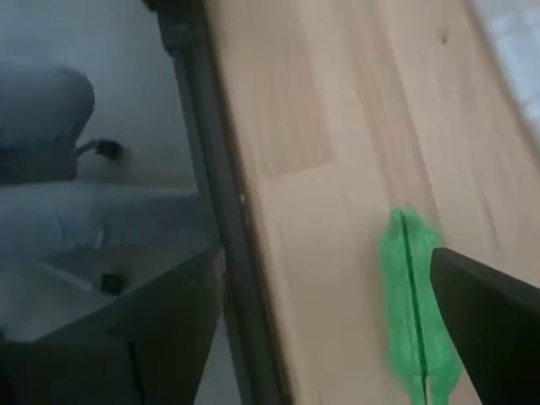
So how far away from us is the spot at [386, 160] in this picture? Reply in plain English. The distance between the lens and the spot at [386, 160] is 19.3 cm.
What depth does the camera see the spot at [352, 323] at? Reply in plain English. The camera sees the spot at [352, 323] at a depth of 18.6 cm.
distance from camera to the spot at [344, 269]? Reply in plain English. Relative to the camera, the spot at [344, 269] sits at a depth of 19.0 cm.
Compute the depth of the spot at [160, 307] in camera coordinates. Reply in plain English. The z-distance from the camera to the spot at [160, 307] is 6.9 cm.
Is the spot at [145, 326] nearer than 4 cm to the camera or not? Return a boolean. false
